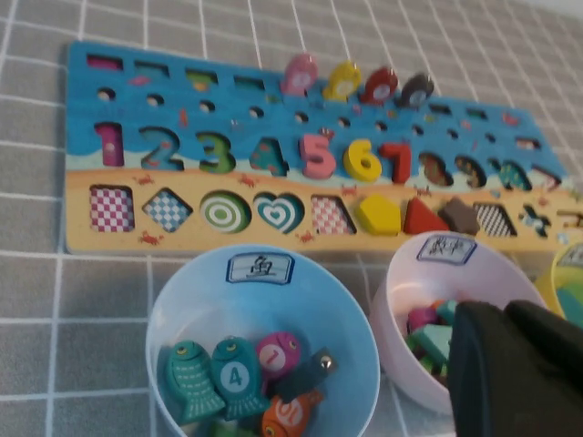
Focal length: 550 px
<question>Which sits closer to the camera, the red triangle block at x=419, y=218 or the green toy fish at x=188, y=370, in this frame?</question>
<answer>green toy fish</answer>
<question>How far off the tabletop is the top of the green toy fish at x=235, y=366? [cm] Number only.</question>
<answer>3.1</answer>
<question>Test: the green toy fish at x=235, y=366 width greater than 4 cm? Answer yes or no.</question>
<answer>no</answer>
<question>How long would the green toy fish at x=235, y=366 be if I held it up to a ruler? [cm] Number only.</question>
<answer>3.8</answer>
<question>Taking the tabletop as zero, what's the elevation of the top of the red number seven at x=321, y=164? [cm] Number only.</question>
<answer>1.5</answer>
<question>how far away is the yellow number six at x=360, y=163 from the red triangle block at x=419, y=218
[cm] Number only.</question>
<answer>6.2</answer>
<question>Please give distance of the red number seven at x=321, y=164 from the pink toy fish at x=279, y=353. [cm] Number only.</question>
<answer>15.9</answer>
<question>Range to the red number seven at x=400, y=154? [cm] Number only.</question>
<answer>45.1</answer>
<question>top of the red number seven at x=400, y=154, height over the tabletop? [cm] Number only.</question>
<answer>1.5</answer>
